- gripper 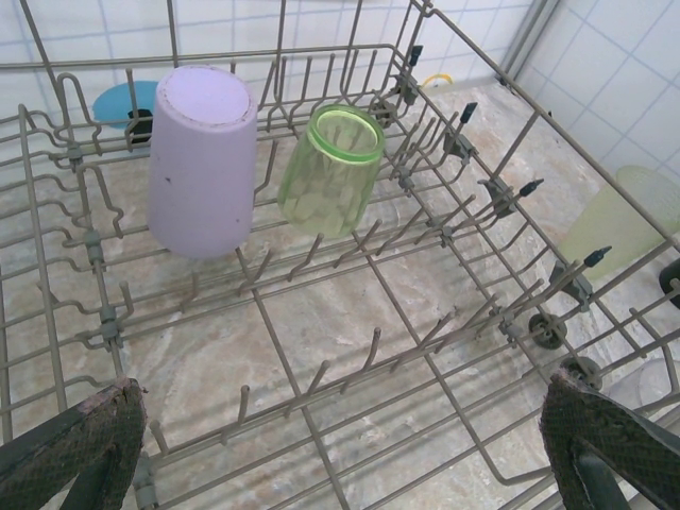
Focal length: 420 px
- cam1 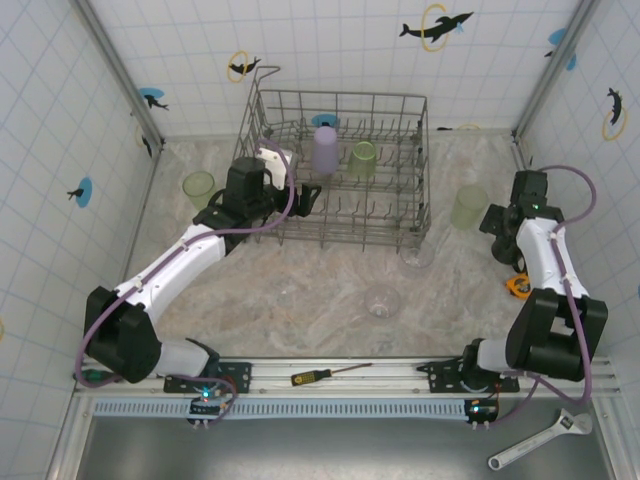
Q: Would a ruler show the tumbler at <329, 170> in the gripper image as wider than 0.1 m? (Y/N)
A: N
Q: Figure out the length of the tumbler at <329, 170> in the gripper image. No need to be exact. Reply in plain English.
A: Measured end to end, the tumbler at <329, 170> in the gripper image is approximately 0.12 m.
